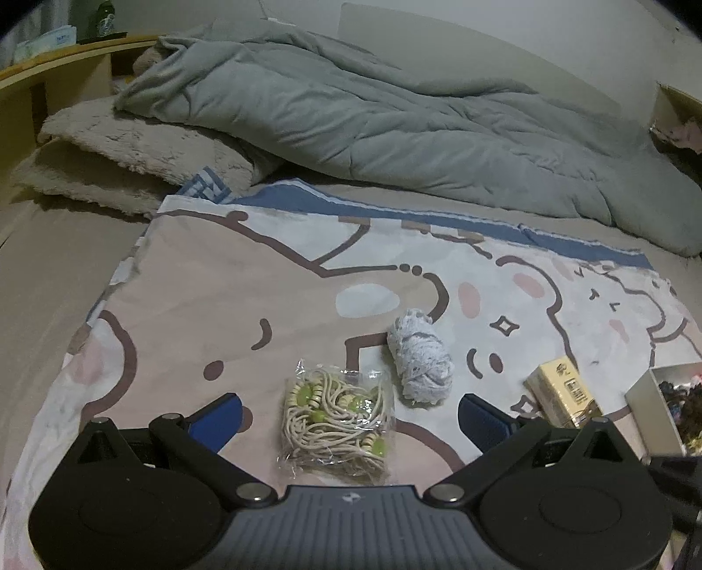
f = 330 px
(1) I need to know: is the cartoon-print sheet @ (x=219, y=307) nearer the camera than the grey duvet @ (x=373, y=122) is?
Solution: Yes
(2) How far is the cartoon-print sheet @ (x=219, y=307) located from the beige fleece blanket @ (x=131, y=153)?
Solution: Roughly 30.4 centimeters
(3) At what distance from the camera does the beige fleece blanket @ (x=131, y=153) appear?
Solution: Roughly 35.2 centimeters
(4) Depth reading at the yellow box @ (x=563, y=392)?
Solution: Roughly 24.0 centimeters
